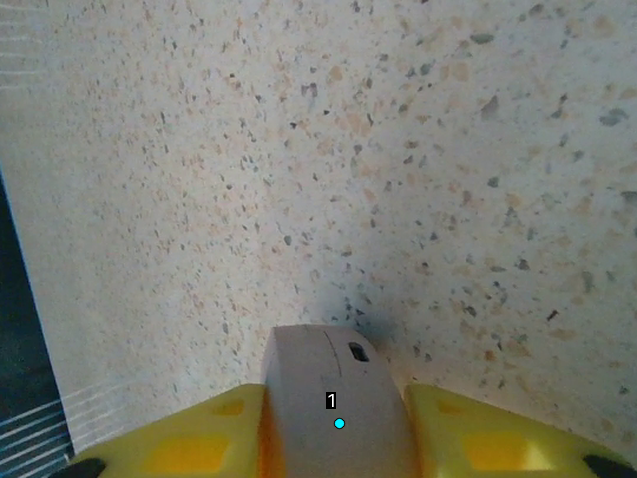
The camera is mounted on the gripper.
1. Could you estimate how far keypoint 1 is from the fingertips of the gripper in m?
0.015 meters
